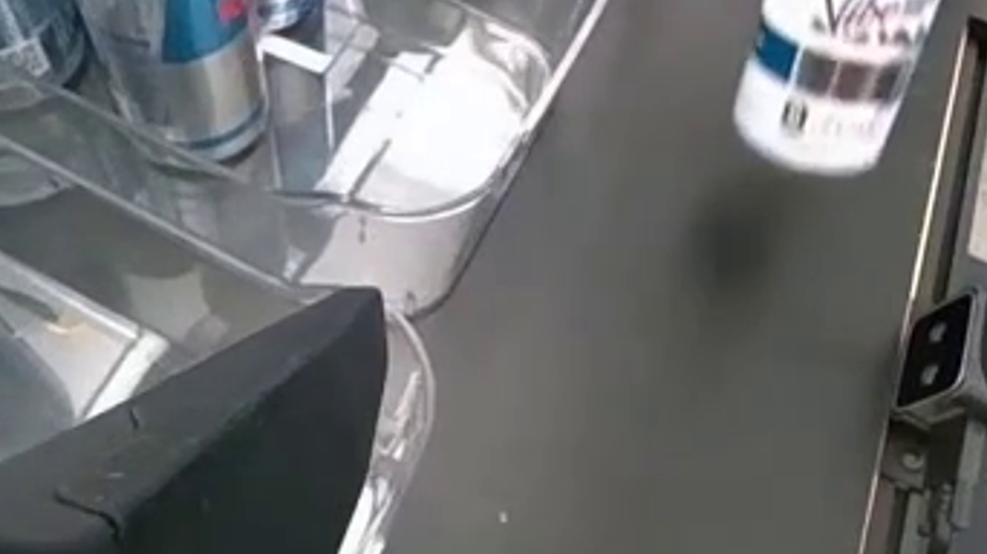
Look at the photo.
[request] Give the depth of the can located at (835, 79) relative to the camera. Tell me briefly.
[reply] Approximately 306 millimetres.
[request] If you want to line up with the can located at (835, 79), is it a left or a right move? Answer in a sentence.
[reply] It's right for the can located at (835, 79).
